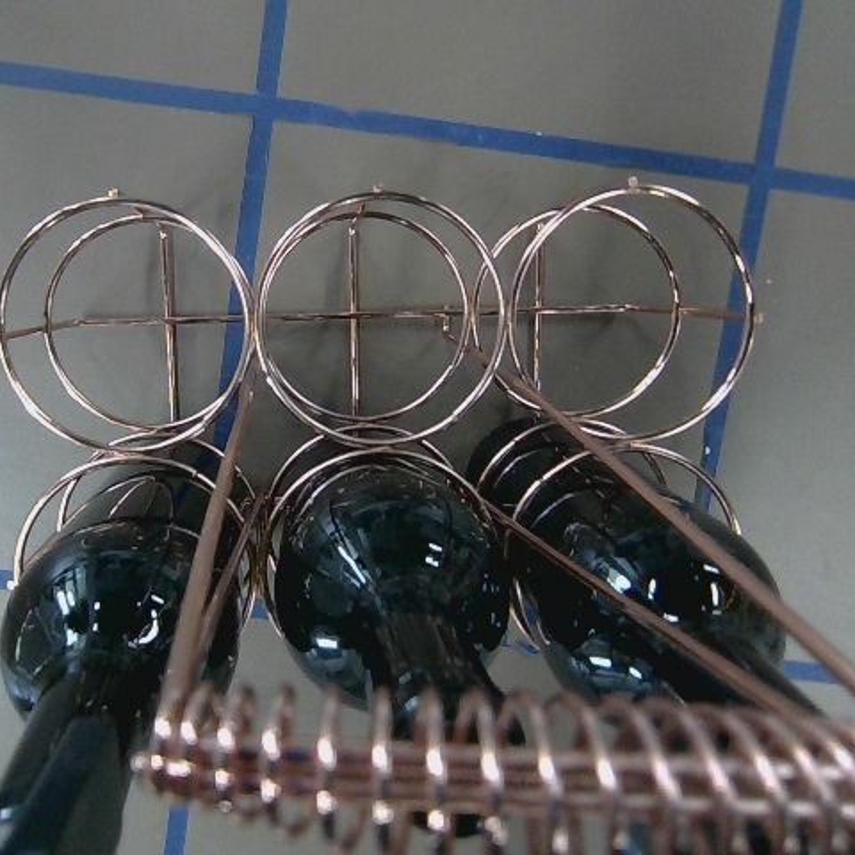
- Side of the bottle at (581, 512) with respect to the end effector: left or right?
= right
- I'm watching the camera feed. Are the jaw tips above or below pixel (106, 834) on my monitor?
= above
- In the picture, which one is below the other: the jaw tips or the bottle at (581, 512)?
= the jaw tips
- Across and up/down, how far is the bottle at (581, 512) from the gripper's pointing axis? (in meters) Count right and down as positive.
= [0.078, -0.021]
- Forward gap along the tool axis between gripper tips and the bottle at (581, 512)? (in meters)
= 0.111
